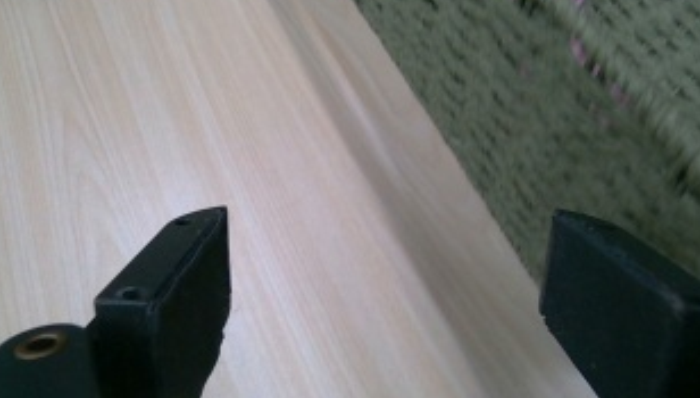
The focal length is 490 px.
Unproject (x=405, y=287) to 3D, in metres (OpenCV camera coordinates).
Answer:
(0.024, 0.039, 0.216)

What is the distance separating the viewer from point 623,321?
0.08 meters

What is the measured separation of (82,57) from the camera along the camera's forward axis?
29.3cm

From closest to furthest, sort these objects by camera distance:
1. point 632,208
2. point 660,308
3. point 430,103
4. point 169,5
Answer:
point 660,308 → point 632,208 → point 430,103 → point 169,5

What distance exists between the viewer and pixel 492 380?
19.7cm

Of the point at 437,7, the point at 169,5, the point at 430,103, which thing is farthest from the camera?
the point at 169,5

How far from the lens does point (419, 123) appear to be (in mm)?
243

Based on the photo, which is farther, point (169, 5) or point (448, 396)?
point (169, 5)

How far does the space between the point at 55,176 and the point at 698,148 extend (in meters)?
0.28

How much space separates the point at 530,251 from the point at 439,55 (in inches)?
3.37

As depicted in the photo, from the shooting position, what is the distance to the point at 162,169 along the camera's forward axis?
256 millimetres

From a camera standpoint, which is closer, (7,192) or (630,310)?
(630,310)

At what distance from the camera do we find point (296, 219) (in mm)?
235

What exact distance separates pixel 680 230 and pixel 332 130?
0.589 feet

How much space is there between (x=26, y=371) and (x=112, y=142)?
0.762ft

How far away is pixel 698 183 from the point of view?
9.8 centimetres

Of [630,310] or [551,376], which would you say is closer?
[630,310]

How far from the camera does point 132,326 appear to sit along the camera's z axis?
6.6 centimetres

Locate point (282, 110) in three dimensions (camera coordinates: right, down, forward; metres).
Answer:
(-0.035, -0.046, 0.258)

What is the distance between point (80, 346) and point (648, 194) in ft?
0.32

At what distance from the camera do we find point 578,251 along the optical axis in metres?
0.09

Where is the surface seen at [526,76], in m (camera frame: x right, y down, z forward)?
(0.050, -0.035, 0.143)

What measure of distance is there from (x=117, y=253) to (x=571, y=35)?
219mm
